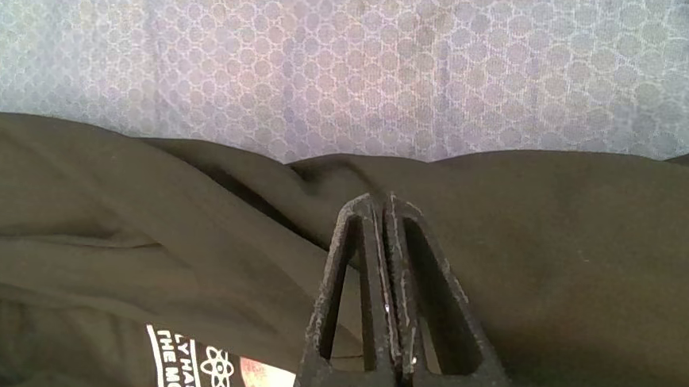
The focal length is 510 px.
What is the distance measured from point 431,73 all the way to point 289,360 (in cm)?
11.7

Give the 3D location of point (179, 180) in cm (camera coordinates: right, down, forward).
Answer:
(-6.6, -0.5, 20.3)

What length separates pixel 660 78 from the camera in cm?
15.5

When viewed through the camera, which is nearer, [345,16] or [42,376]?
[345,16]

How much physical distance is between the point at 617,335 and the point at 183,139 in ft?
0.59

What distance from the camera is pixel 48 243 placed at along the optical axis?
0.25m

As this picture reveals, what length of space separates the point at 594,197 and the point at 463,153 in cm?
5.0

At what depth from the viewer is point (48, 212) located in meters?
0.25

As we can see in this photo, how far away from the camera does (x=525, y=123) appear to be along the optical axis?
0.566ft

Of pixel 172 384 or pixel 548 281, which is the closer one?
pixel 548 281

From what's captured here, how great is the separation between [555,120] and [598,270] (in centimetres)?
5.6

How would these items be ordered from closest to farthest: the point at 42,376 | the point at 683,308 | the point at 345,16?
the point at 683,308 → the point at 345,16 → the point at 42,376

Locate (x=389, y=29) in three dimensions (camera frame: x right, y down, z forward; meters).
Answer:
(0.016, -0.059, 0.188)

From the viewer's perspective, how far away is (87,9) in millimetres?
249

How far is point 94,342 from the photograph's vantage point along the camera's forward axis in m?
0.26

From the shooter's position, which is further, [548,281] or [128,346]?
[128,346]

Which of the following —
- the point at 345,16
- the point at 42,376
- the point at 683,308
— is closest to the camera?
the point at 683,308

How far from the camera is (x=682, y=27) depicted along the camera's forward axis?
0.497 feet

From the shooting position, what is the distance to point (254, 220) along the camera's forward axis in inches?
7.15

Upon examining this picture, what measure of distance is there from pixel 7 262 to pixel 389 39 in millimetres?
221

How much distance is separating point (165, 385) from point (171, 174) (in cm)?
12.0

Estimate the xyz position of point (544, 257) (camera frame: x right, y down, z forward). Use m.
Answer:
(0.055, 0.018, 0.141)

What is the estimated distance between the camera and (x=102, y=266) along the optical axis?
0.767 feet
